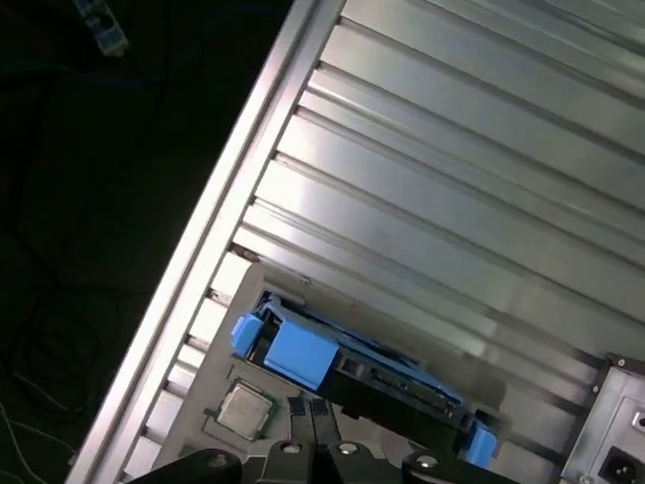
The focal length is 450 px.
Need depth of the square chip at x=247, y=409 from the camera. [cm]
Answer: 32.7 cm
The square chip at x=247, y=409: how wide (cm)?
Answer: 3.7 cm
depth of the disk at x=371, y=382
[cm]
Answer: 19.4 cm
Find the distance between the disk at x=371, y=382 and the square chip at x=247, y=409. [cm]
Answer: 15.9 cm
